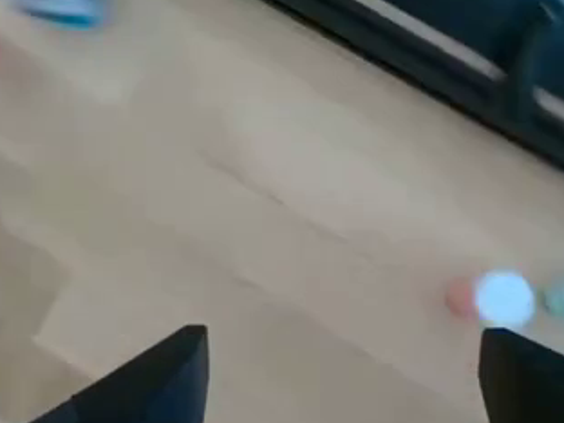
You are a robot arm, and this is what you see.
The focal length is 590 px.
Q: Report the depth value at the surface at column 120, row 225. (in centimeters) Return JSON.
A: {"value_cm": 34.3}
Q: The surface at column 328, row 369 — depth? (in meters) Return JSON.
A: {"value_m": 0.328}
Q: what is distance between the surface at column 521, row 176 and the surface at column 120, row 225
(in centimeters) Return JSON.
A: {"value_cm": 23.6}
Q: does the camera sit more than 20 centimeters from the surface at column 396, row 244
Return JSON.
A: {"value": true}
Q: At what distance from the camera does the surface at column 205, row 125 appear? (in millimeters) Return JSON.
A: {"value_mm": 350}
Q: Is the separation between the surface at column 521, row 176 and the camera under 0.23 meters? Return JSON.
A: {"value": false}
